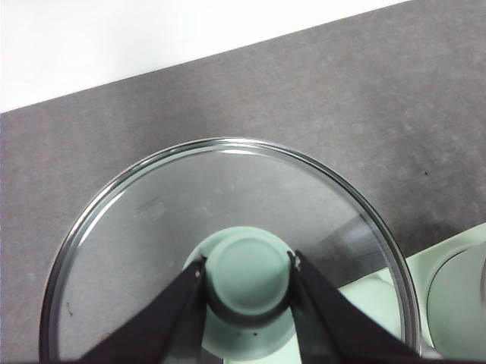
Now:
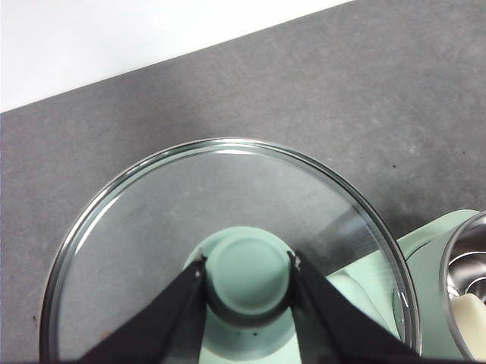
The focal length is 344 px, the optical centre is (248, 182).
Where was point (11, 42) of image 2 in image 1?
[57, 33]
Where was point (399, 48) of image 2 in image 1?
[433, 56]
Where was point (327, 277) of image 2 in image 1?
[361, 280]
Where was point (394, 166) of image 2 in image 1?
[426, 173]
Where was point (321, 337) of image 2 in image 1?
on the gripper
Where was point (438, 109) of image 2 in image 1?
[472, 119]
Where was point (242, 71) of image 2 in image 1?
[276, 72]
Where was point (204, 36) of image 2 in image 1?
[240, 35]
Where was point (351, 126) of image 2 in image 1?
[384, 131]
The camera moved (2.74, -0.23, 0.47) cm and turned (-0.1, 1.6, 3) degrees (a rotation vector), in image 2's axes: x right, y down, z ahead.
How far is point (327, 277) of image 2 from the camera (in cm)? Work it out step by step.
In image 1: (361, 280)
Lens distortion: small
With the camera's turn undone = (361, 280) rotated by (0.1, -1.6, -3) degrees = (355, 273)
Shift in x = 355 - 327 = 28 px
Pixels from centre = 355 - 248 = 107 px
Depth = (focal length * move right - pixels from centre * move ahead) / shift = (344 * 2.74 - 107 * 0.47) / 28 = (942.56 - 50.29) / 28 = 892.27 / 28 = 31.9 cm
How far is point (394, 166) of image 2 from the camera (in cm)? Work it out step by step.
In image 1: (426, 173)
Lens distortion: small
With the camera's turn undone = (426, 173) rotated by (0.1, -1.6, -3) degrees = (413, 164)
Shift in x = 413 - 394 = 19 px
Pixels from centre = 413 - 248 = 165 px
Depth = (focal length * move right - pixels from centre * move ahead) / shift = (344 * 2.74 - 165 * 0.47) / 19 = (942.56 - 77.55) / 19 = 865.01 / 19 = 45.5 cm
